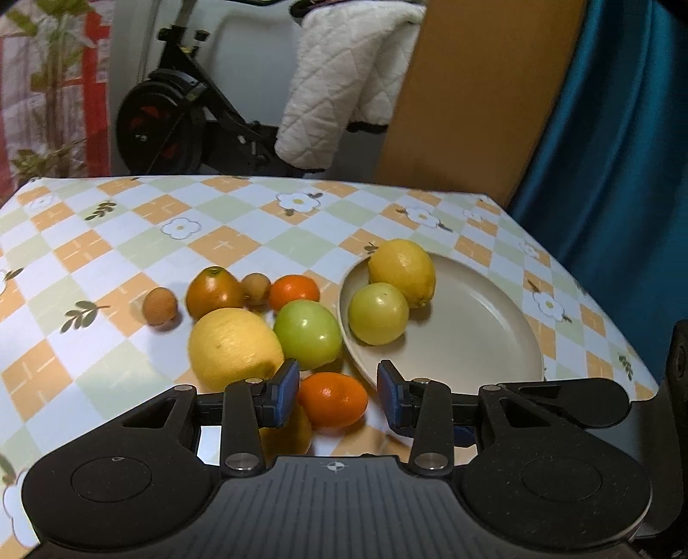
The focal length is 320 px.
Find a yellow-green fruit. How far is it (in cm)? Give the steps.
Pixel: (379, 314)
Edge pixels: (347, 314), (409, 314)
Size in pixels = 409 - 347 = 62 px
Real size ≈ 4.6 cm
Depth = focal length · real size / size in pixels = 320 · 4.6 / 62 = 23.7 cm
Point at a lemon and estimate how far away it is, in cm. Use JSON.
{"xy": [402, 271], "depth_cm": 25.8}
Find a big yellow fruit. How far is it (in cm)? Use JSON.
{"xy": [234, 346], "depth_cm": 16.4}
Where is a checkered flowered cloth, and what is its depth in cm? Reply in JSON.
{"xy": [129, 258], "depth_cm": 25.9}
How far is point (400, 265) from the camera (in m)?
0.259
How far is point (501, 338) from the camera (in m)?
0.280
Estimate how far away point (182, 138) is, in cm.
97.9
